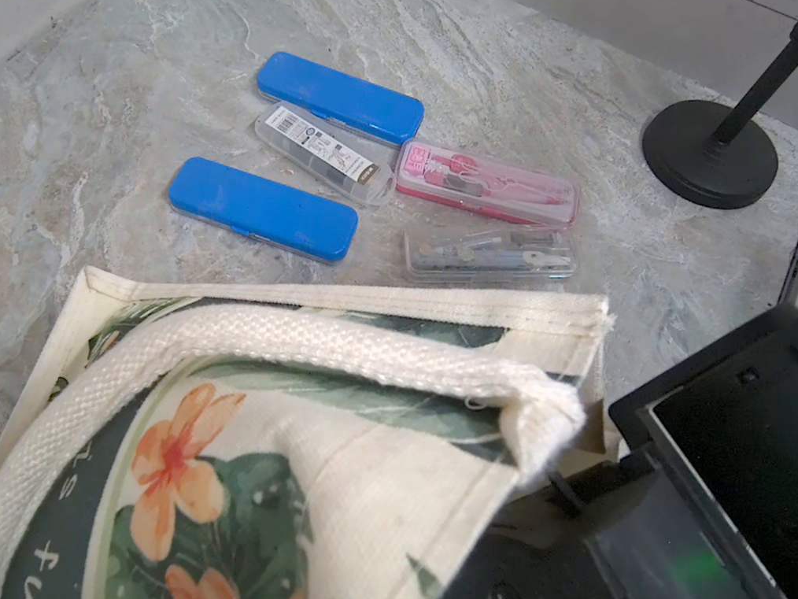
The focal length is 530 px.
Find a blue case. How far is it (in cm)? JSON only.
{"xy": [247, 203], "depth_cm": 44.3}
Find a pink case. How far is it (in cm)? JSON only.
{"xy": [509, 194], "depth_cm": 45.3}
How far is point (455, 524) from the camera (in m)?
0.083
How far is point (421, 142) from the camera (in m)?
0.474
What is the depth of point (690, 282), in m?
0.439
